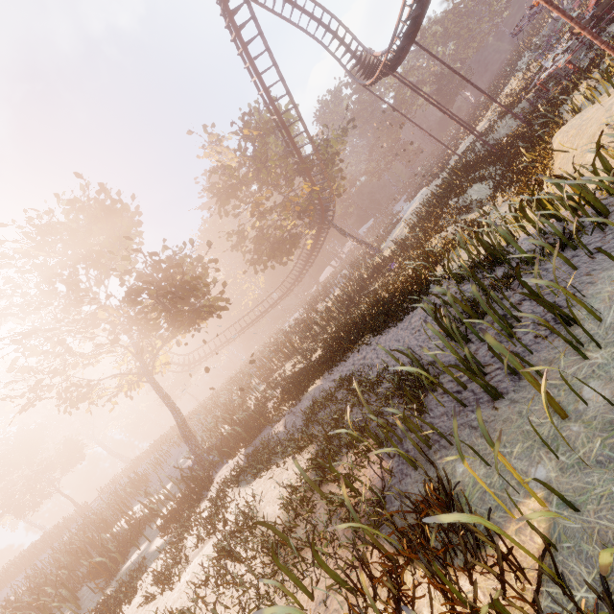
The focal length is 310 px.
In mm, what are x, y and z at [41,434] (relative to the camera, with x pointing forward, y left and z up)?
(37406, 32321, -15489)

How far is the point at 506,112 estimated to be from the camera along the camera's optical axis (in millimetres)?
23953

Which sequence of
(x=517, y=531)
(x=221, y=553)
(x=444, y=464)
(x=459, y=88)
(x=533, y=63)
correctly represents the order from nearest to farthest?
(x=517, y=531) < (x=444, y=464) < (x=221, y=553) < (x=533, y=63) < (x=459, y=88)

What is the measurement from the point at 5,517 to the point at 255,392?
172 feet

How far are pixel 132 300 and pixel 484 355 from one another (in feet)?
46.5

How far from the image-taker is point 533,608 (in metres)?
2.12

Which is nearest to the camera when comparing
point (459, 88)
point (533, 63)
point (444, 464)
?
point (444, 464)

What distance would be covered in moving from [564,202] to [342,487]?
593 cm

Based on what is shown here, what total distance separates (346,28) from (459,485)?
116 feet

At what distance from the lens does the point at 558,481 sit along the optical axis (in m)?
2.66

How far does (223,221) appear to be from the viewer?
61.3m

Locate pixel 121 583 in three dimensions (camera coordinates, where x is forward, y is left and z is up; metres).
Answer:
(9.34, 5.65, -8.42)

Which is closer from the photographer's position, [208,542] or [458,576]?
[458,576]

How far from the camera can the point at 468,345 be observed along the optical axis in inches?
216

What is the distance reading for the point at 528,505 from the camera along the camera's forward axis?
2715 millimetres

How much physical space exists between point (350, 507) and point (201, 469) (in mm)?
13964

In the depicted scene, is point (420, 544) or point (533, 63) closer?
point (420, 544)

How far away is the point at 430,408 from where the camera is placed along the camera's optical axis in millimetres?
4973

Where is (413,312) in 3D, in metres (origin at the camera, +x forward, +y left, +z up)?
(9.41, -3.28, -0.16)

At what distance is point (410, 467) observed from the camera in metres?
4.29

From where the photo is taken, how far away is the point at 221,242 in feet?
210

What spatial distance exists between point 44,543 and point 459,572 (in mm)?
43347
